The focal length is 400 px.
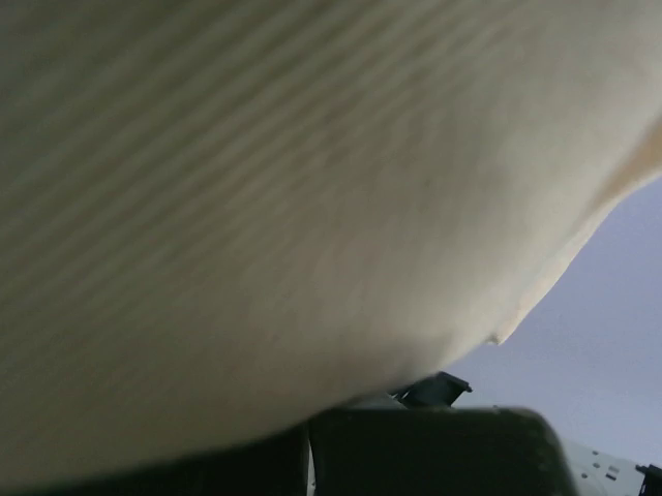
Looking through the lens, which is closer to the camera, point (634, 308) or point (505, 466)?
point (505, 466)

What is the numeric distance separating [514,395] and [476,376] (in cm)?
7.7

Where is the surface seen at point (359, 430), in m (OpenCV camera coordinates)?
(0.002, 0.014, 0.032)

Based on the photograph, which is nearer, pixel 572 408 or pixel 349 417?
pixel 349 417

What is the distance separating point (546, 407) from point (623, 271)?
0.29 metres

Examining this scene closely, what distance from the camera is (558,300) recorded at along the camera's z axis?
29.85 inches

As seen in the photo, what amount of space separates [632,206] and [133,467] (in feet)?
2.87

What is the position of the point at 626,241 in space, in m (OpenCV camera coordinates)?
(0.517, -0.018, 0.715)

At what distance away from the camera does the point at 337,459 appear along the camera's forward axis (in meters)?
0.03

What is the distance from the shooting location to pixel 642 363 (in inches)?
27.60

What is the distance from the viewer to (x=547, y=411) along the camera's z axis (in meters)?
0.76

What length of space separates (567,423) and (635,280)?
28.9 cm

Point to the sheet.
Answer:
[259,186]

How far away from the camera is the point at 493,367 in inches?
31.71

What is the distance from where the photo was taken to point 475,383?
2.687 ft

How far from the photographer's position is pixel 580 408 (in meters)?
0.74

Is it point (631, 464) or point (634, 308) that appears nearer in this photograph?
point (631, 464)

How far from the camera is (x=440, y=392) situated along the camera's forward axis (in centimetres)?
53.2
